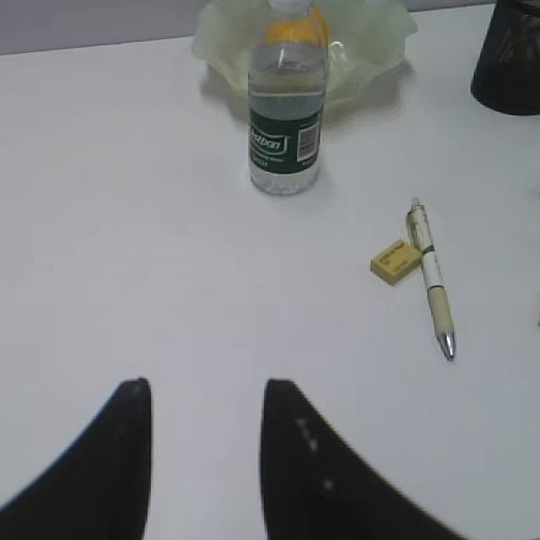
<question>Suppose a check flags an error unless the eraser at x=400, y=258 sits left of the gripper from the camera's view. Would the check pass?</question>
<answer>no</answer>
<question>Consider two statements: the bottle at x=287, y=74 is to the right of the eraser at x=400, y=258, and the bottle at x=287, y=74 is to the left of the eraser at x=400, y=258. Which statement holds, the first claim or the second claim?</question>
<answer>the second claim</answer>
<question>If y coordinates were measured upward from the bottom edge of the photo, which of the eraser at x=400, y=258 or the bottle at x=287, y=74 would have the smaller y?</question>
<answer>the eraser</answer>
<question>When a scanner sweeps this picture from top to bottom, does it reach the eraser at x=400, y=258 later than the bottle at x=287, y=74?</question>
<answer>yes</answer>
